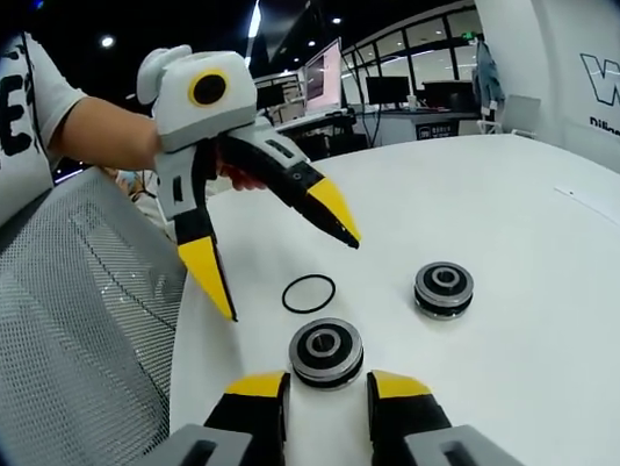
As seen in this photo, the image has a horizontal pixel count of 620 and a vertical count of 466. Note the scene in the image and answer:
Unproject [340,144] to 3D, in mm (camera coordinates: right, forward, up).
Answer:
(346, 2723, 1030)

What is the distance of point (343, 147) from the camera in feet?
8.873

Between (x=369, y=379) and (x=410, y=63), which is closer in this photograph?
(x=369, y=379)

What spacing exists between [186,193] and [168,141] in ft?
0.147

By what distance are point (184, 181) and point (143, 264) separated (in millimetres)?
176

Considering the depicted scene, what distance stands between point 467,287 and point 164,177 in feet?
0.705

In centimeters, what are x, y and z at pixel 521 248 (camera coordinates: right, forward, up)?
(20.2, 17.2, -0.8)

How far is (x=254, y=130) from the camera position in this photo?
17.9 centimetres

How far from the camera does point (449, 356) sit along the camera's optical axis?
11.3cm

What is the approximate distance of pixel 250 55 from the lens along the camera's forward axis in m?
3.681

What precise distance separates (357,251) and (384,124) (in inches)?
88.01

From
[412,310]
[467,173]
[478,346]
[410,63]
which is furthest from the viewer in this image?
[410,63]

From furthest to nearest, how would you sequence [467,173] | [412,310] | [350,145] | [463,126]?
[350,145] → [463,126] → [467,173] → [412,310]

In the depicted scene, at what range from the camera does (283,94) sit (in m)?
3.252

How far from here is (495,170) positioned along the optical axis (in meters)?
0.363

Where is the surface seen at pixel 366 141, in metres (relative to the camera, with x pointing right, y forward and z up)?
(0.571, 2.395, 0.963)

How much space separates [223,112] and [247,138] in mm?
29

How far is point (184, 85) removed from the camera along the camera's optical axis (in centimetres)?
12.2

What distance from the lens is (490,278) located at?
15.5cm

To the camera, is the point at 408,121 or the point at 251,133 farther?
the point at 408,121

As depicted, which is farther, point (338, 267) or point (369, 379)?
point (338, 267)

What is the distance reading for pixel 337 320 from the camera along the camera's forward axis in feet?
0.457

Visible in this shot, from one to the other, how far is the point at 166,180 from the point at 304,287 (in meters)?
0.135
